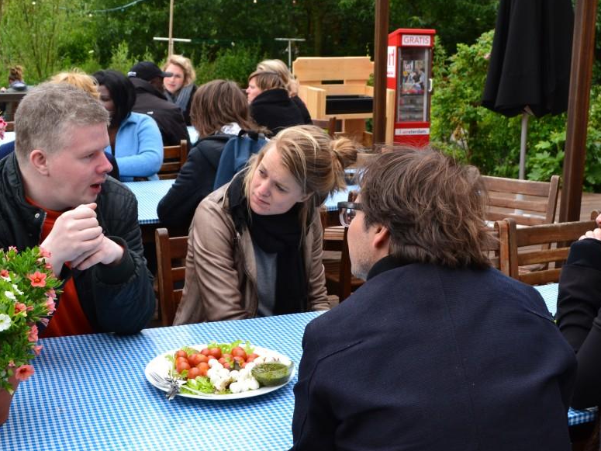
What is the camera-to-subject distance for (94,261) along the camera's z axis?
2.21 meters

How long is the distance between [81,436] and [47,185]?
82 cm

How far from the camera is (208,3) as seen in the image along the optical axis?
22.8 metres

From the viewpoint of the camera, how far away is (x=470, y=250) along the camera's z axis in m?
1.52

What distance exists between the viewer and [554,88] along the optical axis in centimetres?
575

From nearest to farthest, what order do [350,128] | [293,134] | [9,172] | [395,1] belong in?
[9,172]
[293,134]
[350,128]
[395,1]

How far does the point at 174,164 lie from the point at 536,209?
2589mm

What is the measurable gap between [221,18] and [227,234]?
2126 centimetres

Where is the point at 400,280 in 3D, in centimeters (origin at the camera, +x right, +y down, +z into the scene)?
(18, 10, 148)

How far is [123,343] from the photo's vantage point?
2.47 m

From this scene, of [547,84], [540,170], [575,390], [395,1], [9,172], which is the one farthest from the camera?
[395,1]

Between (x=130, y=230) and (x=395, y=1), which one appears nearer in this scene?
(x=130, y=230)

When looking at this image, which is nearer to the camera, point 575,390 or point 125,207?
point 575,390

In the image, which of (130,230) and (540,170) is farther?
(540,170)

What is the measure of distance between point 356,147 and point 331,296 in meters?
1.38

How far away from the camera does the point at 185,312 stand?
3.03 meters

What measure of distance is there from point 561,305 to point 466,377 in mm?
970

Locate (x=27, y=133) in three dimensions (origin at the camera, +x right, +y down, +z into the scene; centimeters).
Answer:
(-77, -26, 236)

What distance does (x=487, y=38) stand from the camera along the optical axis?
9.49 metres

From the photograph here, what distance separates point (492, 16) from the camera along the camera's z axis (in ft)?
69.4

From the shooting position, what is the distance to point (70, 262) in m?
2.23

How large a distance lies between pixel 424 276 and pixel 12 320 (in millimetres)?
841

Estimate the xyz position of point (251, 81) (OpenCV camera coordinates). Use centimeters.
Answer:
(-38, -113, 654)
